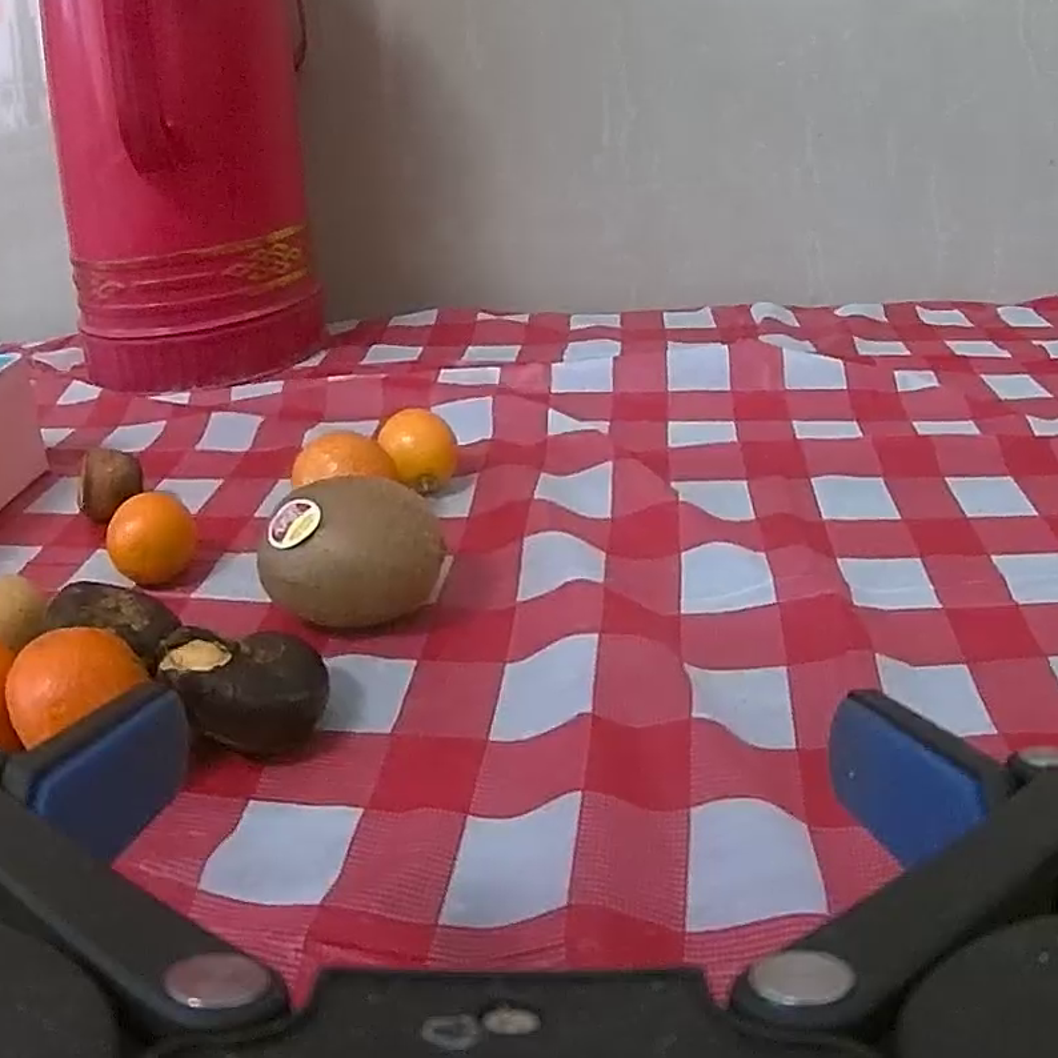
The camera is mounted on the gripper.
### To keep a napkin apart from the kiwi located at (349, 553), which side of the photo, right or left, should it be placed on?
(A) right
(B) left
(A)

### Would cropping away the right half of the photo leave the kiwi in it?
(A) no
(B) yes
(B)

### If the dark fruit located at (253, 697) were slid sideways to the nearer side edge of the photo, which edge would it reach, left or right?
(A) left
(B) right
(A)

